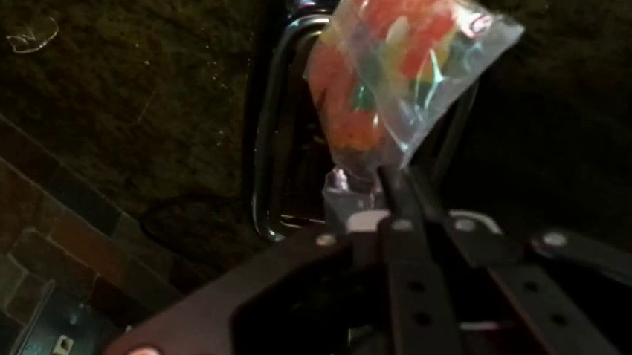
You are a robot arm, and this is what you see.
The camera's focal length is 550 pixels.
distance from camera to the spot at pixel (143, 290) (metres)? It's 0.680 metres away.
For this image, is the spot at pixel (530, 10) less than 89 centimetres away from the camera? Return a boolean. True
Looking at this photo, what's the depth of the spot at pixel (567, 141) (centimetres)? The camera is 58.9 centimetres from the spot at pixel (567, 141).
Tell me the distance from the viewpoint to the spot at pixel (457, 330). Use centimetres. Its depth is about 8.9 centimetres.
